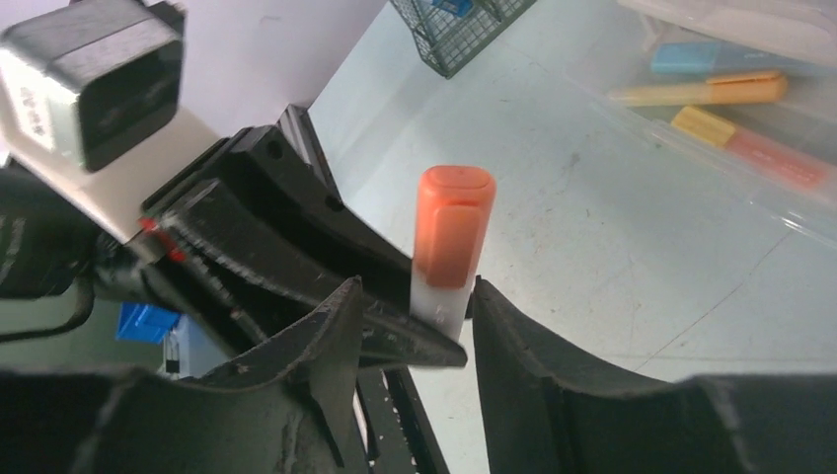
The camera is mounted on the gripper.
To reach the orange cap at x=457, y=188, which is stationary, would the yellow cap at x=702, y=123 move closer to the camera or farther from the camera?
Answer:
Closer.
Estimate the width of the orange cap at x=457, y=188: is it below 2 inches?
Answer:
Yes.
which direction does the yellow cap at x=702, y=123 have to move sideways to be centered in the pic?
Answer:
Left.
